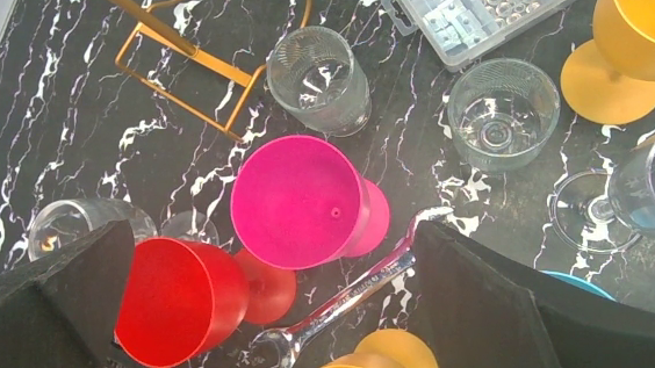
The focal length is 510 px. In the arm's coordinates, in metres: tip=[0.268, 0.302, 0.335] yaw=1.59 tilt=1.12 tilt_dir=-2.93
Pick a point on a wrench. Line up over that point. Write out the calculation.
Wrench: at (289, 338)
Spot straight below the gripper: (406, 258)
Offset right in the image ≈ -0.108 m
Offset up in the image ≈ -0.070 m
Image right, in the arm's axes = (cos(yaw), sin(yaw)) = (cos(1.59), sin(1.59)) = (-0.019, 1.000)
Image up, in the arm's axes = (-sin(yaw), cos(yaw)) = (-1.000, -0.019)
Move = offset right · image right + offset up · image up = -0.108 · (-0.019, 1.000) + (-0.070) · (-1.000, -0.019) = (0.072, -0.107) m
Goal = tip + move = (0.268, 0.302) + (0.072, -0.107) = (0.340, 0.195) m
Distance to move = √(0.072² + (-0.107)²) = 0.129 m
Lined up to begin with (within 0.02 m)? 0.129 ≥ 0.02, so no
